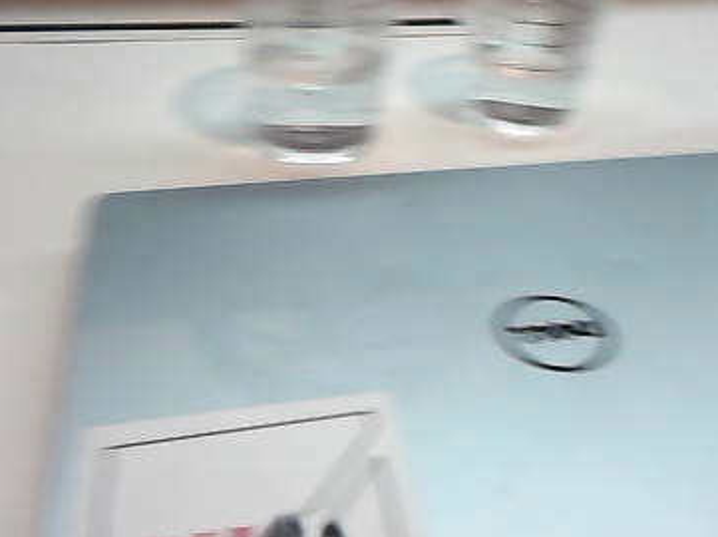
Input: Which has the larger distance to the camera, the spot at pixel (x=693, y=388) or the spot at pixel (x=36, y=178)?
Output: spot at pixel (x=36, y=178)
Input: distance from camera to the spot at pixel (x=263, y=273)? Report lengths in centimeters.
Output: 33
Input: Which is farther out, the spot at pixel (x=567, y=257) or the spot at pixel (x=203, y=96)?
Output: spot at pixel (x=203, y=96)
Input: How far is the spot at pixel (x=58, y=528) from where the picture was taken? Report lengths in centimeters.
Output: 25
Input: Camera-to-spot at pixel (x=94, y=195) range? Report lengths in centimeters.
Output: 41
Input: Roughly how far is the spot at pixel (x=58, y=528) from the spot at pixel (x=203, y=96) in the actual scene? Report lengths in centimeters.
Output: 30
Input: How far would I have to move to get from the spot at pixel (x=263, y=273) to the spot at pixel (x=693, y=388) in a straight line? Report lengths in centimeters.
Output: 15
